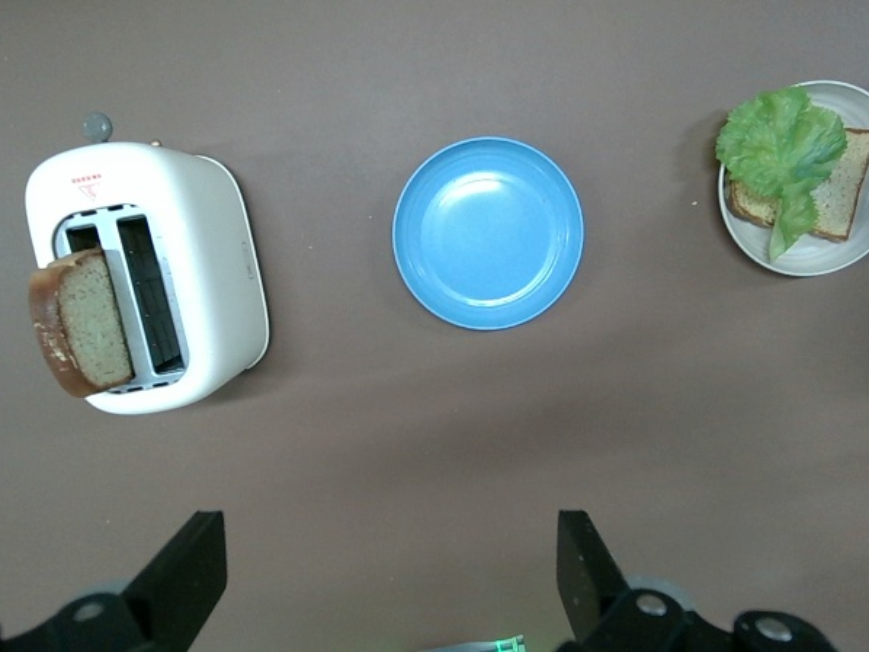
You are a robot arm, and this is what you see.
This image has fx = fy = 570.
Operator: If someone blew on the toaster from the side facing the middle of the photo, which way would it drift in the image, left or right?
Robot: left
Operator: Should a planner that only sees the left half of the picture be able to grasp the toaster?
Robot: yes
